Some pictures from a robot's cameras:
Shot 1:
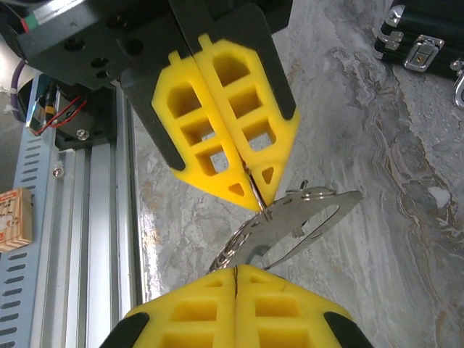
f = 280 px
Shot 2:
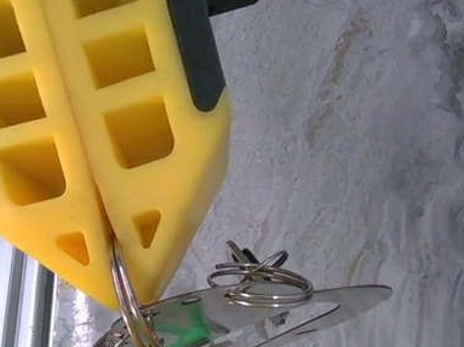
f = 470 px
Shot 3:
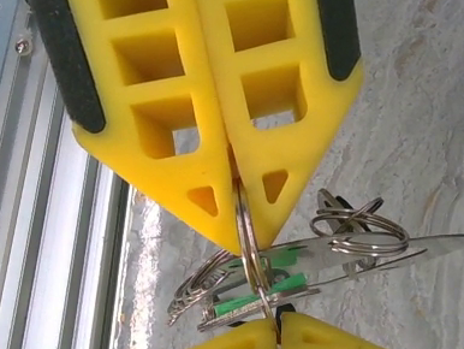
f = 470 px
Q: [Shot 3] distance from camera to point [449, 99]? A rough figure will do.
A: Point [449, 99] sits 28 centimeters from the camera.
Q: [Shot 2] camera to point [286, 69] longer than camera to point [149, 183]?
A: Yes
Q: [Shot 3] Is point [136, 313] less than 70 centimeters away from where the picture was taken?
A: Yes
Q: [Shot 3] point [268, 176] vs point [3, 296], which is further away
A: Between point [268, 176] and point [3, 296], the more distant from the lens is point [3, 296].
